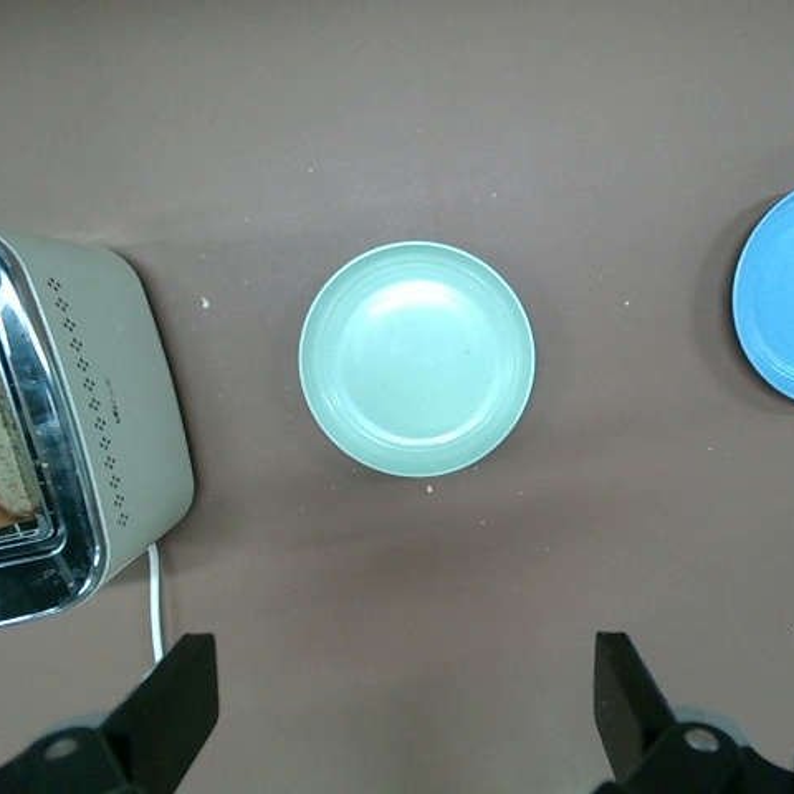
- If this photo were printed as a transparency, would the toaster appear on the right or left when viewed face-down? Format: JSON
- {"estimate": "right"}
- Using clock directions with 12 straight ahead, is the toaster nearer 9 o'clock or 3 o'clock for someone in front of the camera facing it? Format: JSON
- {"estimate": "3 o'clock"}
